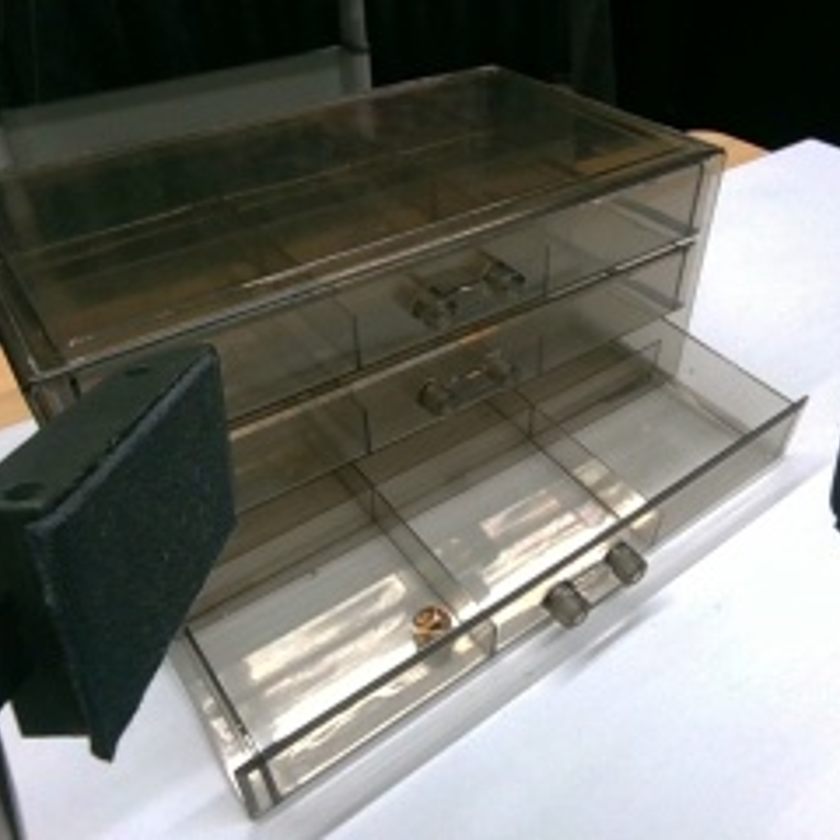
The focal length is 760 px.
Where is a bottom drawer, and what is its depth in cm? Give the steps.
Position in the image: (460, 540)
Endpoints: (193, 698), (735, 370)
Size in the image = sqrt((735 - 193)^2 + (698 - 370)^2) = 634 px
Actual size: about 22.7 cm
Distance from the camera = focal length * actual size / size in the image = 760 * 22.7 / 634 = 27.2 cm
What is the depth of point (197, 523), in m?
0.09
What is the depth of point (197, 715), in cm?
21.8
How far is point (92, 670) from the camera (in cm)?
6.9
